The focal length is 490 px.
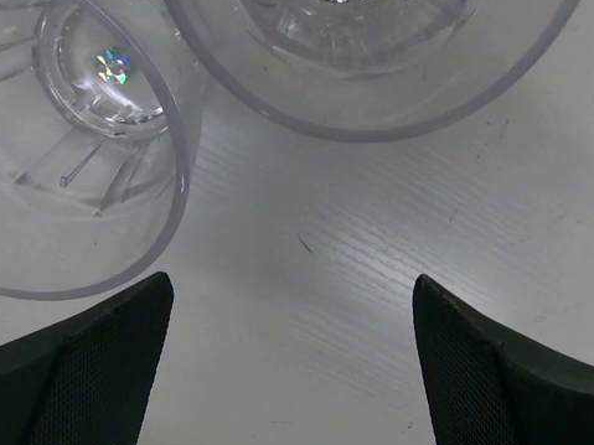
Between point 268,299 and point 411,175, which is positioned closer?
point 411,175

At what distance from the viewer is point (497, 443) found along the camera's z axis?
0.080 m

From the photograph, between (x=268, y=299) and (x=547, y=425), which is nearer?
(x=547, y=425)

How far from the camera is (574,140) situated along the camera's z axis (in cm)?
19.6

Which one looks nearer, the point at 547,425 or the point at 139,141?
the point at 547,425

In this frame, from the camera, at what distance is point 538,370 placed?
0.077m

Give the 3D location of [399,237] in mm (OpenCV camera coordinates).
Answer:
(47, 7, 221)

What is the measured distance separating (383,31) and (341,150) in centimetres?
4.8

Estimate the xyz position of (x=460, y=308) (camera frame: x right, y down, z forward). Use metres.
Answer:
(0.039, 0.020, 0.114)

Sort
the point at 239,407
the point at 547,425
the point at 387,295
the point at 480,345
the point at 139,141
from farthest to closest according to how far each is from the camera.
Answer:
the point at 239,407 > the point at 387,295 > the point at 139,141 > the point at 480,345 > the point at 547,425

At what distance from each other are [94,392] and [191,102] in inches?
4.84

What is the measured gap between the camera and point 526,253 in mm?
225

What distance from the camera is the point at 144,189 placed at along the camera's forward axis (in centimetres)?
20.9

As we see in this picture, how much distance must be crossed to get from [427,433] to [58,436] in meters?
0.257

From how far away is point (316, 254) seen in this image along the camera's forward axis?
0.227 meters

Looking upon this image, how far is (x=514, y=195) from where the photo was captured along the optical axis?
209 millimetres

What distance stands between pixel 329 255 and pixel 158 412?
14.7 cm

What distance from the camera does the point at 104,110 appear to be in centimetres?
19.3

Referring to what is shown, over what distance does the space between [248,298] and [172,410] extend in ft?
0.320

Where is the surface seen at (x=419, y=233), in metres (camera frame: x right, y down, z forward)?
(0.056, 0.005, 0.220)

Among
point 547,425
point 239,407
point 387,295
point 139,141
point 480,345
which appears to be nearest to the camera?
point 547,425

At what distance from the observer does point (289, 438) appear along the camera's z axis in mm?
295

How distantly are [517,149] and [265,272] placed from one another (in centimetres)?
12.3
